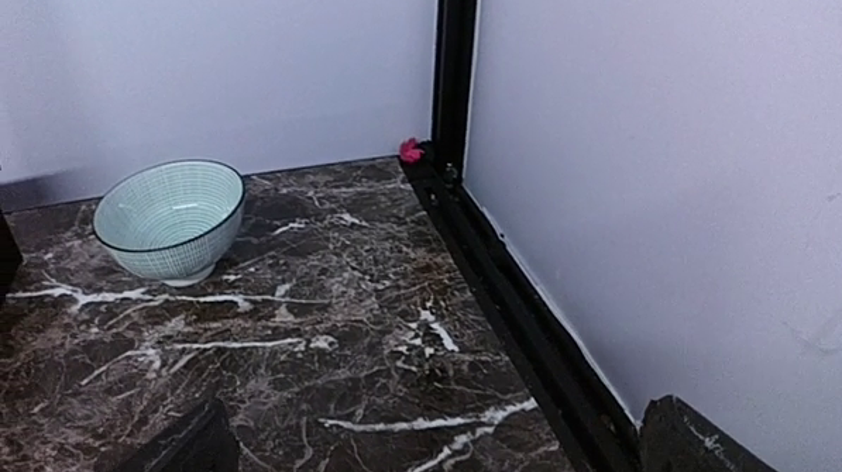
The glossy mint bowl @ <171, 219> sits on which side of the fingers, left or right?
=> left
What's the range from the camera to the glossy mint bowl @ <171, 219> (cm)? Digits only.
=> 32.8
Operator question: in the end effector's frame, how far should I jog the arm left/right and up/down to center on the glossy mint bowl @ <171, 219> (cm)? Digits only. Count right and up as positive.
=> -20.3, -7.5
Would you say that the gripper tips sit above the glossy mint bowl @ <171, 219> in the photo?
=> no
